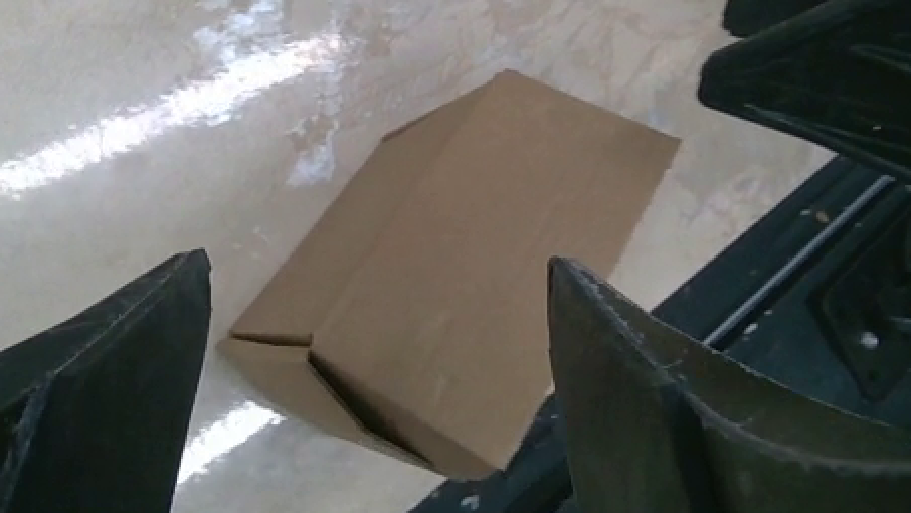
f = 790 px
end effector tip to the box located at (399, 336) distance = 6 centimeters.
